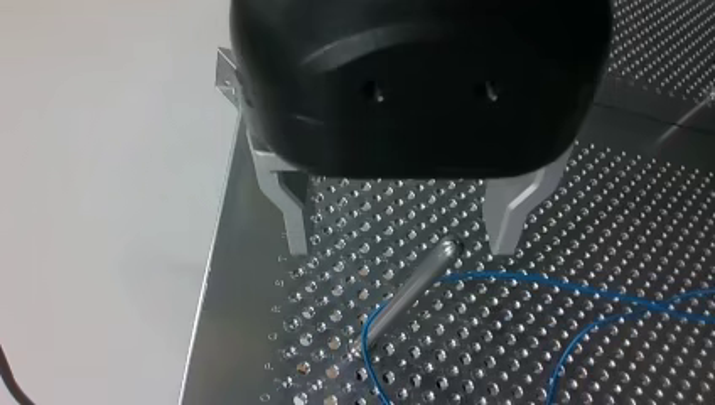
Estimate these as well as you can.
[request] What's the distance from my viewpoint to the upright post seen at (413, 282), in centimetres?
[reply] 26.4 centimetres
[request] What distance is pixel (238, 323) from the camera at, in centimetres?
[reply] 34.9 centimetres
[request] how far behind pixel (388, 323), depth-wise, is pixel (621, 90), in centimetres?
[reply] 30.8 centimetres
[request] What's the straight distance from pixel (238, 323) over to the upright post seen at (413, 282), in centimetres?
[reply] 14.5 centimetres
[request] Depth to pixel (252, 191), please. (in centimetres)
[reply] 40.4 centimetres
[request] Is pixel (295, 265) less than 20 centimetres from the camera? Return a boolean.
[reply] false
[request] Pixel (85, 73) is how far from the camera, in centimetres?
[reply] 42.7 centimetres
